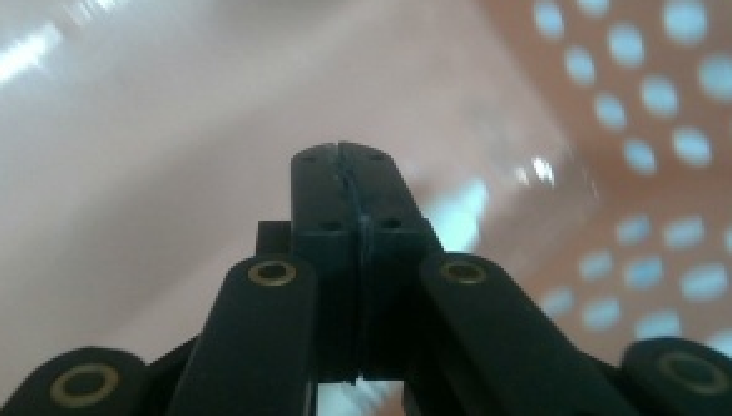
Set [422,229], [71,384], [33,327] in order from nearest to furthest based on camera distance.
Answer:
[71,384], [422,229], [33,327]

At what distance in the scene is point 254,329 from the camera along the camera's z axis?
6.6cm

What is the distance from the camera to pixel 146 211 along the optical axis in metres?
0.14

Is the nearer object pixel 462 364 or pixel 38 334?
pixel 462 364

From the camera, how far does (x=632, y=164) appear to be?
0.16 m

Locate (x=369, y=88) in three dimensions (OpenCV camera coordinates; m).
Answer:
(0.001, -0.033, 0.155)

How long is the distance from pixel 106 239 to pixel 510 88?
4.80 inches

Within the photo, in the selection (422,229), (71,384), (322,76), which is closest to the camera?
(71,384)

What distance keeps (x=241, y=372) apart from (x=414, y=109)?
113mm

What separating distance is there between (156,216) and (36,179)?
0.03m

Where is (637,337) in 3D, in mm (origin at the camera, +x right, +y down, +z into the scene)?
(58, 28, 121)

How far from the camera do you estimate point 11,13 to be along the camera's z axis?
0.417ft

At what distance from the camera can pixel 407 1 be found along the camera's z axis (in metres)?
0.16

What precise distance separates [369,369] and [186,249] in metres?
0.07

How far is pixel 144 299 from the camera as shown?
0.14 meters

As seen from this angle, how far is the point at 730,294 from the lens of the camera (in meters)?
0.12

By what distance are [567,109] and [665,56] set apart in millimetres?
35

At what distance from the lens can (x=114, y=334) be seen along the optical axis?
0.13 m

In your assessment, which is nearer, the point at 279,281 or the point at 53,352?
the point at 279,281

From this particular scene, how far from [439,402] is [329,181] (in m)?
0.04

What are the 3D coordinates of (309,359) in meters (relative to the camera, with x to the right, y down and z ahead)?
(-0.007, 0.018, 0.063)

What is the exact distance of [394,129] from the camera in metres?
0.16

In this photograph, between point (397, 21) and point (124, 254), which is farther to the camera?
point (397, 21)
